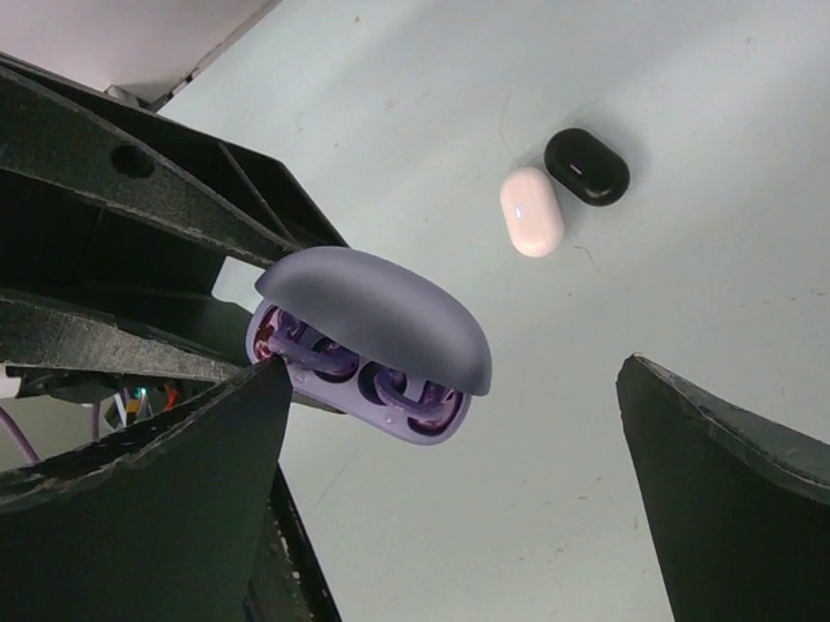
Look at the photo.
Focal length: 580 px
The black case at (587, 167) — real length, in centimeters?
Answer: 6.6 centimeters or so.
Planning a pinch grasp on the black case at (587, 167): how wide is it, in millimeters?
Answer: I'd estimate 40 millimeters.
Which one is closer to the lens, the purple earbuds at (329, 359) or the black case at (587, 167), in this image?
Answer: The nearer one is the purple earbuds.
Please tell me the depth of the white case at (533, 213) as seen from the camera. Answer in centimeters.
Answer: I'd say 41.3 centimeters.
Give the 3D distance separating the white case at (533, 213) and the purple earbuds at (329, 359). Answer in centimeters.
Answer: Approximately 28.6 centimeters.
